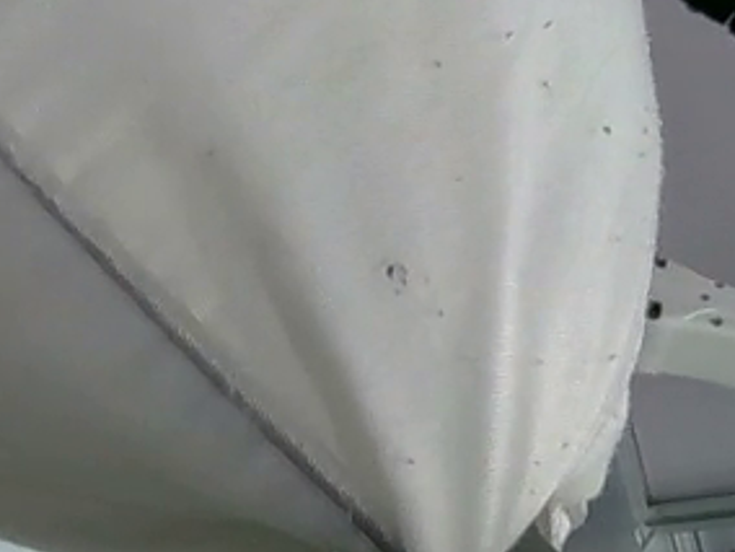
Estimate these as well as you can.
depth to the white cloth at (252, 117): 102 mm
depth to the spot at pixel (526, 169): 109 mm
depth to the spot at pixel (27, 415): 105 mm
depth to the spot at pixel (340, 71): 105 mm
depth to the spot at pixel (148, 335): 99 mm
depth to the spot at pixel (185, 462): 102 mm
